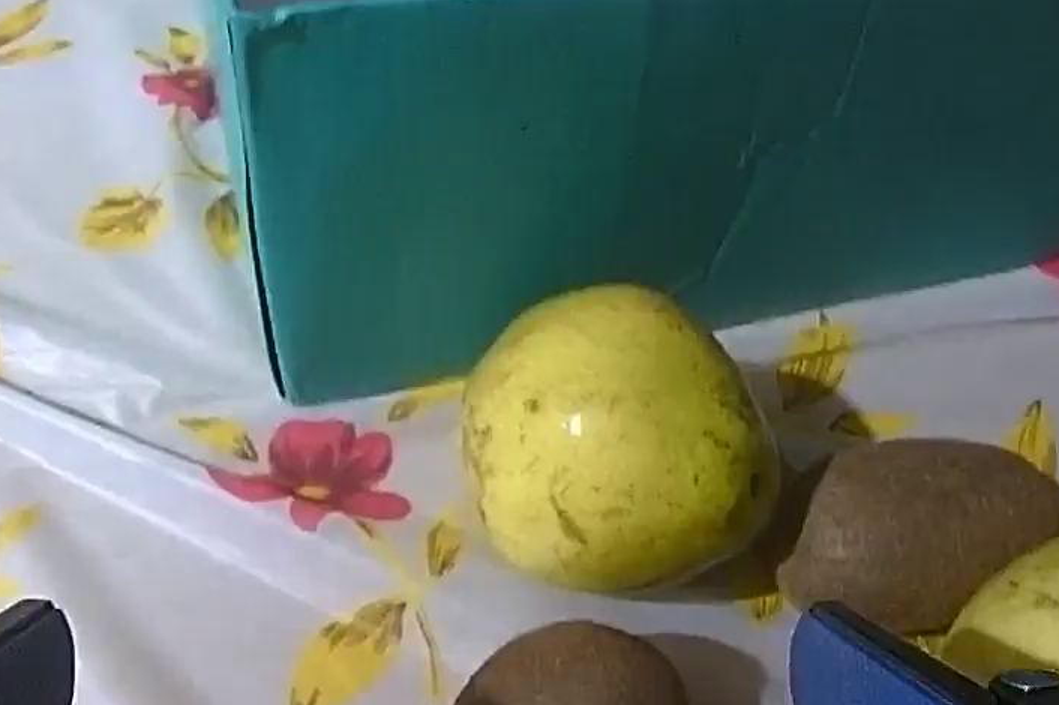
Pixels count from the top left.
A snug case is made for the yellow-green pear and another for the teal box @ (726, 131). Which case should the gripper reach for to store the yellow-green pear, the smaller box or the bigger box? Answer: the smaller box
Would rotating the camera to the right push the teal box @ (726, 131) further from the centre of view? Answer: no
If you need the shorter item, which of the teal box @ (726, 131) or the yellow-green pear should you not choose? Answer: the teal box
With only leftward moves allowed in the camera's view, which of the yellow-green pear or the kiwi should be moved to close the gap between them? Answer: the kiwi
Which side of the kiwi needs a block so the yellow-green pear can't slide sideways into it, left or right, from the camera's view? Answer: left
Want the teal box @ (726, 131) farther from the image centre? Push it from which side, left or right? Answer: left
